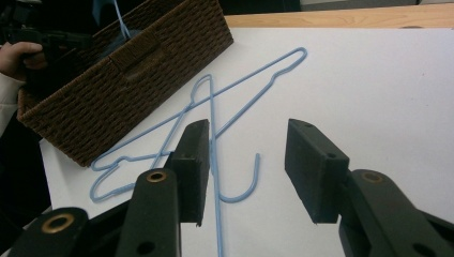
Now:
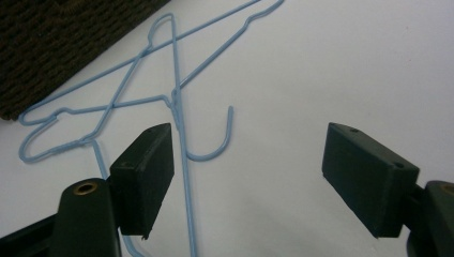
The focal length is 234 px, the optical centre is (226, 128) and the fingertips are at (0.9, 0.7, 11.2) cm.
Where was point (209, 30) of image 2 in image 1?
[241, 86]
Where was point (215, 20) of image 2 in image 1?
[246, 78]
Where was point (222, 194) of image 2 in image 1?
[249, 233]
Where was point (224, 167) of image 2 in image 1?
[250, 209]
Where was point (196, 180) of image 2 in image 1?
[227, 220]
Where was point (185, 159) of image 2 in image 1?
[218, 200]
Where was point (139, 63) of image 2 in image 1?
[183, 117]
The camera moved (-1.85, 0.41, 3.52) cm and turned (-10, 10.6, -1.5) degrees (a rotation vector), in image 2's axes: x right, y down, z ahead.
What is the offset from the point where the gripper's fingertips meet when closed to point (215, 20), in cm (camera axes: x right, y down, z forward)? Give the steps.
In image 1: (246, 78)
Lens distortion: small
Without the rotation = (246, 78) rotated by (10, -10.6, 1.5) degrees = (204, 33)
Parallax in y = 33 - 20 = 13 px
Pixels from centre = 33 - 128 = -95 px
Depth = (focal length · move down - pixels from centre · move ahead) / parallax = (234 · 0.41 - (-95) · 3.52) / 13 = (95.94 - (-334.4)) / 13 = 430.34 / 13 = 33.1 cm
Right of the camera = (x - centre x) · depth / focal length = (215 - 226) · 33.1 / 234 = -1.6 cm
Down from the camera = (y - centre y) · depth / focal length = (20 - 128) · 33.1 / 234 = -15.3 cm
From the fingertips = (right, down, depth) - fingertips = (-1.6, -15.3, 33.1) - (0.9, 0.7, 11.2) = (-2.5, -16.0, 21.9) cm
If I closed now, would that point be between the fingertips? no
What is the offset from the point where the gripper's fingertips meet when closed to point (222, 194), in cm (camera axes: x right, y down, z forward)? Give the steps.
In image 1: (249, 233)
Lens distortion: small
Without the rotation = (249, 233) rotated by (10, -10.6, 1.5) degrees = (203, 187)
Parallax in x = 203 - 222 = -19 px
Pixels from centre = 203 - 226 = -23 px
Depth = (focal length · move right - pixels from centre · move ahead) / parallax = (234 · (-1.85) - (-23) · 3.52) / (-19) = (-432.9 - (-80.96)) / (-19) = -351.94 / (-19) = 18.5 cm
Right of the camera = (x - centre x) · depth / focal length = (222 - 226) · 18.5 / 234 = -0.3 cm
Down from the camera = (y - centre y) · depth / focal length = (194 - 128) · 18.5 / 234 = 5.2 cm
From the fingertips = (right, down, depth) - fingertips = (-0.3, 5.2, 18.5) - (0.9, 0.7, 11.2) = (-1.2, 4.5, 7.3) cm
If I closed now, would that point be between the fingertips? no
